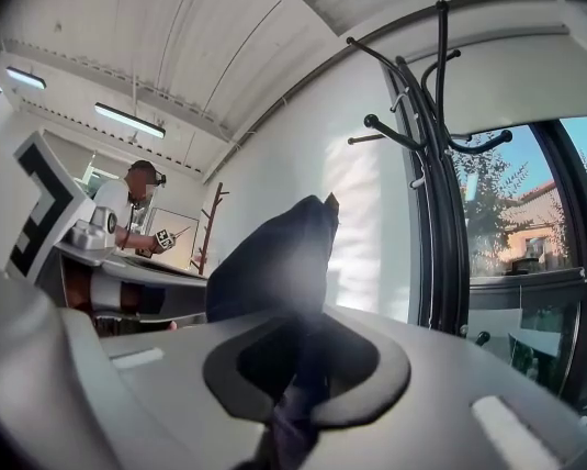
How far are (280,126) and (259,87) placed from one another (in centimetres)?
65.3

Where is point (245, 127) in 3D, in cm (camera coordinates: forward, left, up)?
(183.0, 63.5, 133.1)

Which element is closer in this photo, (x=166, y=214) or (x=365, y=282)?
(x=365, y=282)

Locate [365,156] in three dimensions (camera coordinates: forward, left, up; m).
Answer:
(0.578, -0.285, 0.314)

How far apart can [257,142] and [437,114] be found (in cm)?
184.4

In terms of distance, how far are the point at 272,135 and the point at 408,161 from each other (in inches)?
51.53

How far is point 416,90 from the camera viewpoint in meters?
0.21

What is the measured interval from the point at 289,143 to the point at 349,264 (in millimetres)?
976

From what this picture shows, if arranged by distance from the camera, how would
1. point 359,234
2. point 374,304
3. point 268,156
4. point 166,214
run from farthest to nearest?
point 166,214 > point 268,156 > point 359,234 > point 374,304

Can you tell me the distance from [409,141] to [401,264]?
34.6cm

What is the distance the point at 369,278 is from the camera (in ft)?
1.55

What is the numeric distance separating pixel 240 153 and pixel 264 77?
1029 mm

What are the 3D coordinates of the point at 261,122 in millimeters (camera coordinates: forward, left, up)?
(1745, 411, 1345)

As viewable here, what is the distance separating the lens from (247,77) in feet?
4.21

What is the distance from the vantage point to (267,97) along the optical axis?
1.43 meters

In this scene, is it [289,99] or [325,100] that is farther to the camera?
[289,99]

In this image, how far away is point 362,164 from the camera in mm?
583

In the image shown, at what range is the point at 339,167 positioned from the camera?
67.7 centimetres

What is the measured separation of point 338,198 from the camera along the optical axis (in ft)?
2.10

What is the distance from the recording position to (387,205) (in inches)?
18.70

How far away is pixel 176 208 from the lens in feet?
10.25

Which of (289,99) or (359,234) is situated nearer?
(359,234)

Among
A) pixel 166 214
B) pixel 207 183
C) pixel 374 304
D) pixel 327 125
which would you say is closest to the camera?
pixel 374 304
